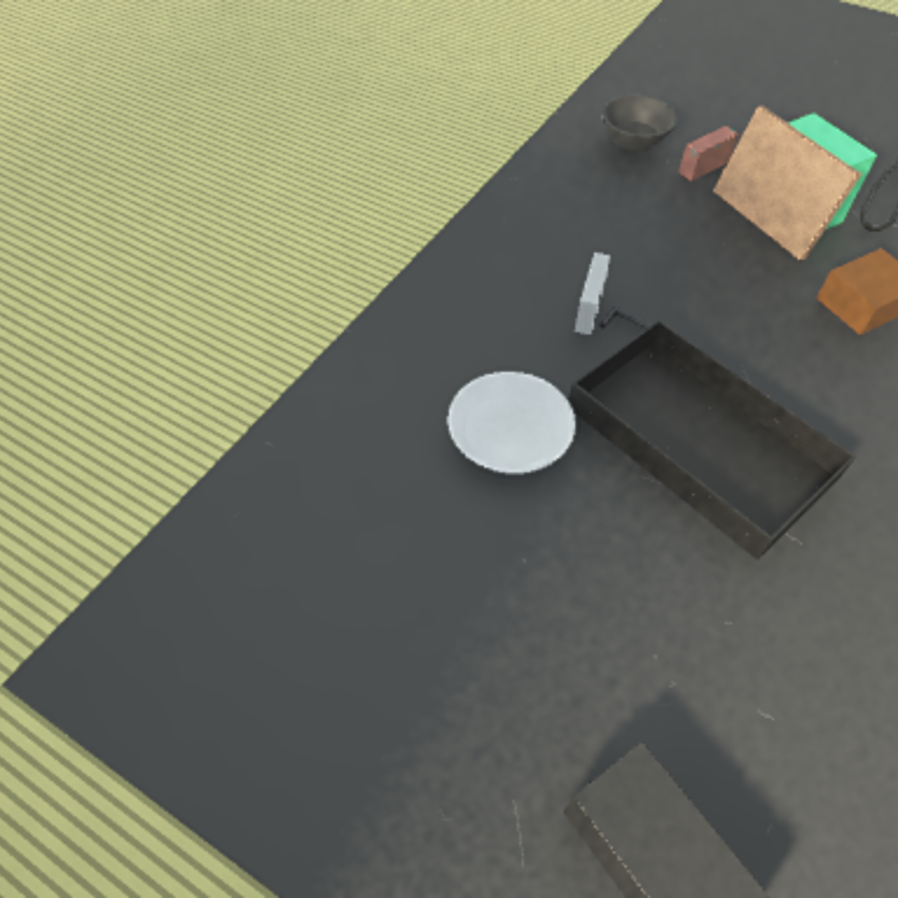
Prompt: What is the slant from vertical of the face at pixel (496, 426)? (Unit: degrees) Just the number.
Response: 90

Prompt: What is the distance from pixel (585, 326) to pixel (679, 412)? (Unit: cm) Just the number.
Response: 10.0

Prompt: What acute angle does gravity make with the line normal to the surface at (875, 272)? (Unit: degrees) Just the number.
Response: 0

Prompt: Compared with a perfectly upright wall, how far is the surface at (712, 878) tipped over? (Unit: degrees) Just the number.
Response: 90

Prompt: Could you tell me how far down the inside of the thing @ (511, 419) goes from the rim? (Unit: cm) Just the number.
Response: 1.2

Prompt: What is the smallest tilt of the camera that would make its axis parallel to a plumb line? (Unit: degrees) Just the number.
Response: 36

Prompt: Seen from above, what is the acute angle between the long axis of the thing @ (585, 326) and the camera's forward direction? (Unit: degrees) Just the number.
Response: 17

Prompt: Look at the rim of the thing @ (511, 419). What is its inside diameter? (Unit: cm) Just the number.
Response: 8.4

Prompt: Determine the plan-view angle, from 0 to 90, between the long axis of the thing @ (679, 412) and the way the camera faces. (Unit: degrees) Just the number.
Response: 42

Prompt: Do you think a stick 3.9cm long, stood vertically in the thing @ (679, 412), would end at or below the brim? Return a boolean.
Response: false

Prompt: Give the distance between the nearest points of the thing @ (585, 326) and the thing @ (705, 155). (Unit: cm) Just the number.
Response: 17.3

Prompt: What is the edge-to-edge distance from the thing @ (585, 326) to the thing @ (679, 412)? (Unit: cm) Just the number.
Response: 3.7

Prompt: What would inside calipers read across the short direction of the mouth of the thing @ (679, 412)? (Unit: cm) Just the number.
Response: 9.1

